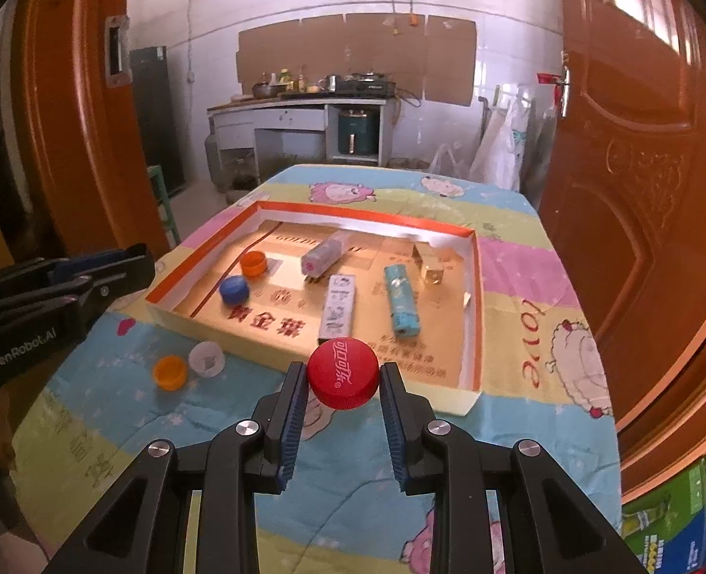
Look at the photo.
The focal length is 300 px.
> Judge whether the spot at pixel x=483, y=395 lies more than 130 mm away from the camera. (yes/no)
Yes
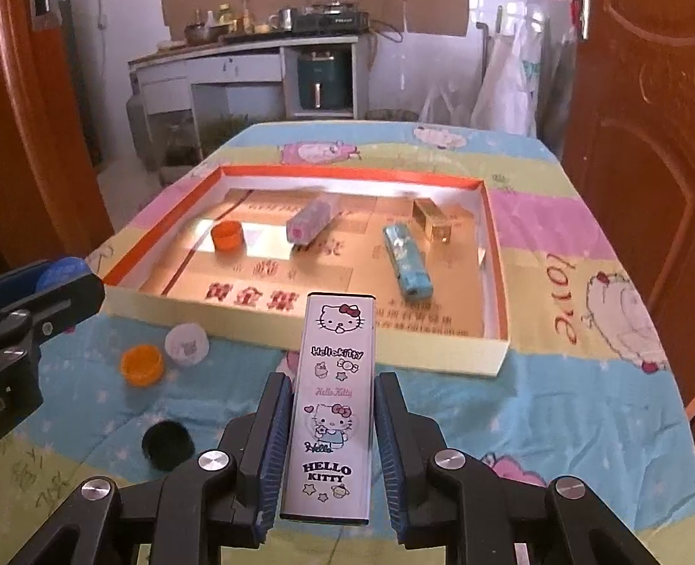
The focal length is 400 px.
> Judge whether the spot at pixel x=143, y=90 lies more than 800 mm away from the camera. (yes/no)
Yes
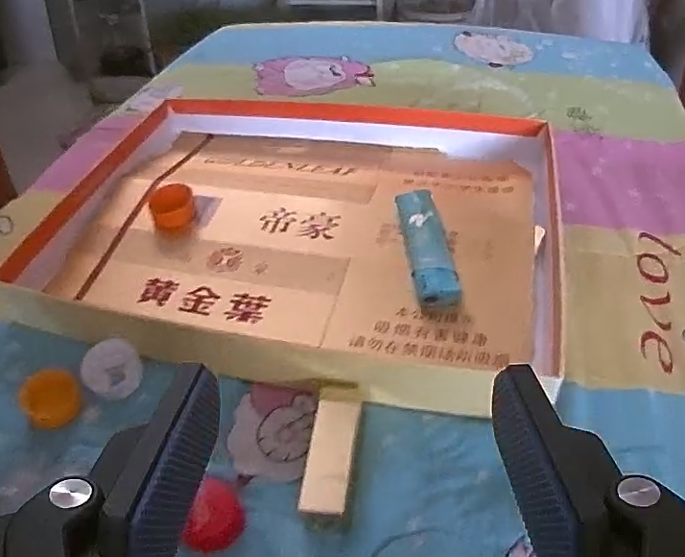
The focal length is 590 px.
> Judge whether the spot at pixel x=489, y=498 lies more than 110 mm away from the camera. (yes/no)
Yes
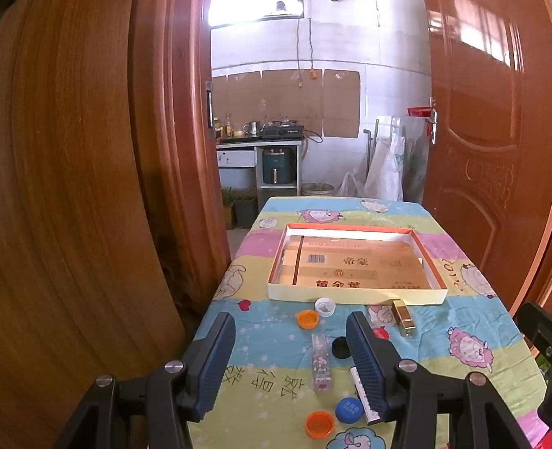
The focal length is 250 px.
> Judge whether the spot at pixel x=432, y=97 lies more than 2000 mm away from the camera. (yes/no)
No
